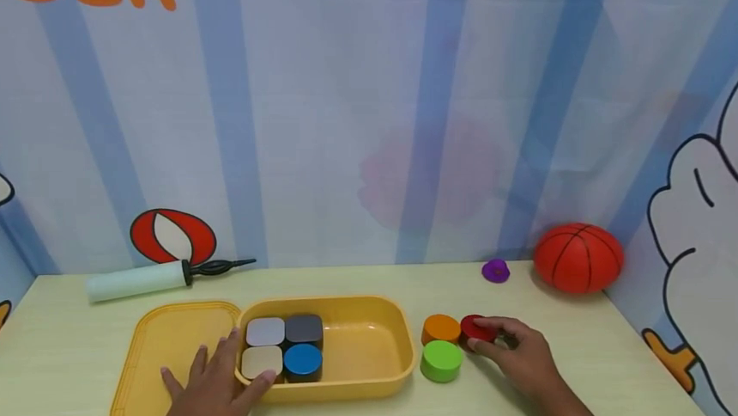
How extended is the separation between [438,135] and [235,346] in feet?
1.46

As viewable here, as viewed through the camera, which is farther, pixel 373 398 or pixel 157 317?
pixel 157 317

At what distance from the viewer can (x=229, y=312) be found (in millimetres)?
679

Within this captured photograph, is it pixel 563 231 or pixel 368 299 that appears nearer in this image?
pixel 368 299

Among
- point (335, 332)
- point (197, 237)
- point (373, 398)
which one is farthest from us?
point (197, 237)

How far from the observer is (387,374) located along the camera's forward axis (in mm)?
622

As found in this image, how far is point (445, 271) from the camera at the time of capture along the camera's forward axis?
0.84 meters

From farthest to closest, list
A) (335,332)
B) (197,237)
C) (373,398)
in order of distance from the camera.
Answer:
1. (197,237)
2. (335,332)
3. (373,398)

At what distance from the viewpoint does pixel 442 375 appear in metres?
0.61

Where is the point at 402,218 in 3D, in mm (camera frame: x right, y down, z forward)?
(56, 21, 772)

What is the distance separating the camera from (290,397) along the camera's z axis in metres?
0.56

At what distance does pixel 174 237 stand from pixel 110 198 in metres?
0.12

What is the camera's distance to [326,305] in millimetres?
660

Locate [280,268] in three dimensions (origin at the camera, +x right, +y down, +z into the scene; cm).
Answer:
(-16.4, 12.3, 80.6)

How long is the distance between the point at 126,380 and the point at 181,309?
14.4 centimetres

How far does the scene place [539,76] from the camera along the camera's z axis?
67.6 cm

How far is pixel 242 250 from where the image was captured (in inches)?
29.85

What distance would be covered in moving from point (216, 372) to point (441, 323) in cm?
32.8

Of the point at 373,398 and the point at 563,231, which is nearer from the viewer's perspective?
the point at 373,398

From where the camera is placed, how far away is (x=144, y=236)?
0.71 meters

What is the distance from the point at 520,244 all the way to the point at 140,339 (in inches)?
26.66

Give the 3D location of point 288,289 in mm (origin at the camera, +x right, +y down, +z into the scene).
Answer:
(-139, 156, 749)

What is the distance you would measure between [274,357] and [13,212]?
490 mm
